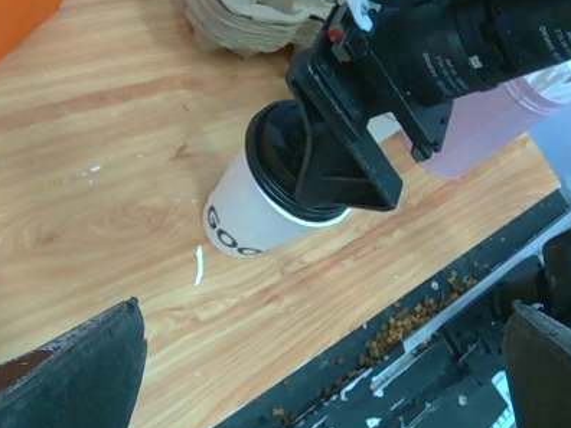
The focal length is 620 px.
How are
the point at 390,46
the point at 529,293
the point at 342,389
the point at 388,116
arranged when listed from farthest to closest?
the point at 529,293 → the point at 342,389 → the point at 388,116 → the point at 390,46

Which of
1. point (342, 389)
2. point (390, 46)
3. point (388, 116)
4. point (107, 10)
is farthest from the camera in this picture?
point (107, 10)

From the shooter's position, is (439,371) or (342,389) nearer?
(342,389)

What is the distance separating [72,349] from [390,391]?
18.27 inches

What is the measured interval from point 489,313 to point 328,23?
1.364 feet

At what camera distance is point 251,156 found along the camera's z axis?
41.8 centimetres

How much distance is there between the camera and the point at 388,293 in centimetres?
58.4

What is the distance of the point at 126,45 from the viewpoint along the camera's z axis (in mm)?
551

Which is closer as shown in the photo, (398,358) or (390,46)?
(390,46)

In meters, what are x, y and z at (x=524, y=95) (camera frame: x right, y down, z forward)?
(0.226, -0.112, 0.579)

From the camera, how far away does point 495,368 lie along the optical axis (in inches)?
23.74

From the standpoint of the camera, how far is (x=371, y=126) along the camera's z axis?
370mm

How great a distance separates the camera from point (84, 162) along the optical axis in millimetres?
484

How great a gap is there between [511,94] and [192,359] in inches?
14.99

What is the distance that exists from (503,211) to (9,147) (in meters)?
0.54

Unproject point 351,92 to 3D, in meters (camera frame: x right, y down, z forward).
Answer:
(0.035, -0.063, 0.326)

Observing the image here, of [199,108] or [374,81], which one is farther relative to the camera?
[199,108]

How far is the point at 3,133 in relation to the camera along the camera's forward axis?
461mm

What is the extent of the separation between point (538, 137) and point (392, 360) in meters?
0.50

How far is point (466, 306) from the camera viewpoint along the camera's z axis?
0.63 m

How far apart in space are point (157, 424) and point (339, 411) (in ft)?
0.50

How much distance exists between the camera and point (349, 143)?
32.8 centimetres

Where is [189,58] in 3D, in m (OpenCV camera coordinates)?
(-0.086, -0.141, 0.582)
